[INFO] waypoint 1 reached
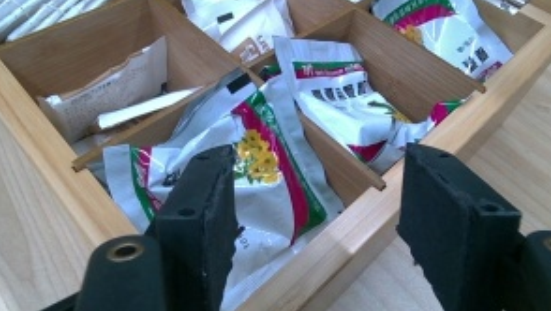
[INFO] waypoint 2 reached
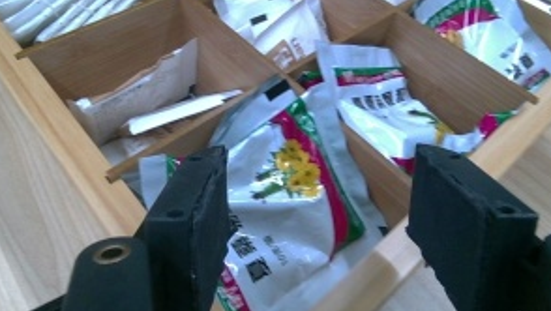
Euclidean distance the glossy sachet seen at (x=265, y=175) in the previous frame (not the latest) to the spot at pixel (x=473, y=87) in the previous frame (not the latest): 0.10 metres
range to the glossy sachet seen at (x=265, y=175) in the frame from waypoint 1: 0.15 metres
